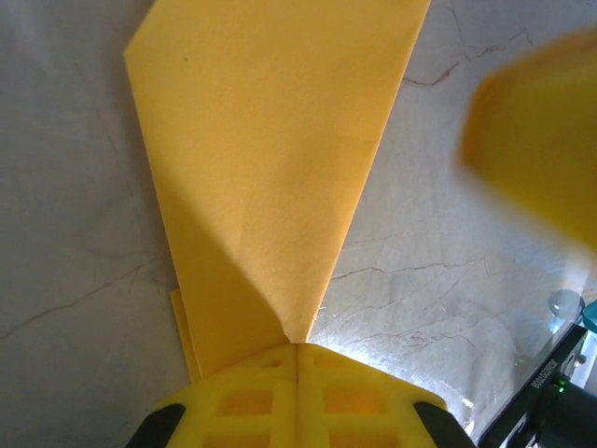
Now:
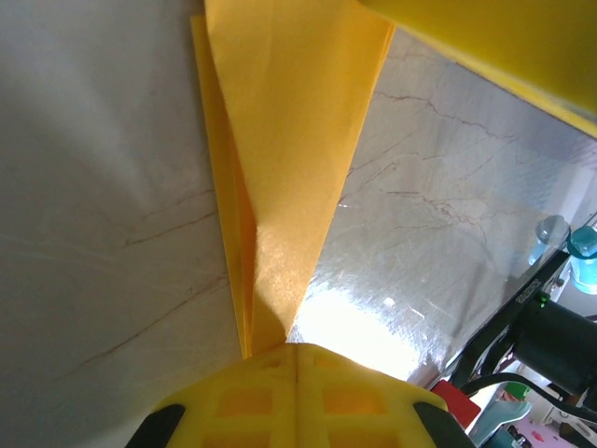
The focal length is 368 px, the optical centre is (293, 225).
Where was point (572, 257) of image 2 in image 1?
[590, 332]
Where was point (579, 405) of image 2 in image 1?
out of view
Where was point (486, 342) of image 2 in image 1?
[503, 434]
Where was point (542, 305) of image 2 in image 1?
[561, 389]
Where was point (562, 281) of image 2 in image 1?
[583, 357]
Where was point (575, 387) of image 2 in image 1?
out of view
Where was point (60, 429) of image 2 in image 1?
out of view
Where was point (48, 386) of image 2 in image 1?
out of view
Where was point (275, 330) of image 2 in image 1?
on the gripper
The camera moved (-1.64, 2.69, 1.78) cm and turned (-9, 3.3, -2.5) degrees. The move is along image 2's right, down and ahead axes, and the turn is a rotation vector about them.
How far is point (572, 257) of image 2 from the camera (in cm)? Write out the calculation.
Match in image 1: (590, 332)
Lens distortion: small
Without the rotation = (590, 332) rotated by (9, -3.3, 2.5) degrees = (544, 280)
Shift in x = 544 - 572 = -28 px
Pixels from centre = 544 - 293 = 251 px
Depth = (focal length * move right - pixels from centre * move ahead) / shift = (368 * (-1.64) - 251 * 1.78) / (-28) = (-603.52 - 446.78) / (-28) = -1050.3 / (-28) = 37.5 cm
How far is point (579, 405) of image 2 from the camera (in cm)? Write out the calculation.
Match in image 1: out of view, so can't triangulate
Depth: about 27.9 cm
